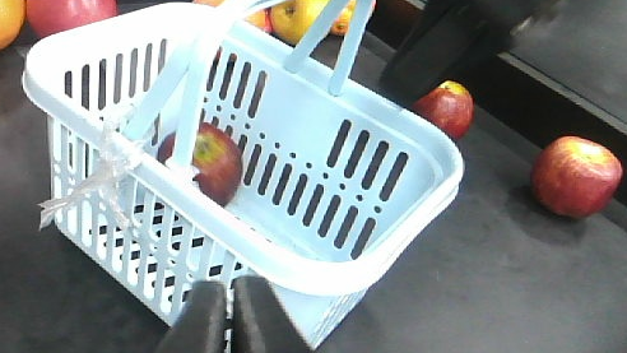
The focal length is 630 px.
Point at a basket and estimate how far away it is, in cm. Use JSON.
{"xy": [348, 173], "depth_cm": 51.0}
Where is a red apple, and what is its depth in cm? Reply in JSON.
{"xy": [217, 157], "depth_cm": 49.1}
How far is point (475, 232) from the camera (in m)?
0.611
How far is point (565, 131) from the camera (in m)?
0.738
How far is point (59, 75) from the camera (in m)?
0.442
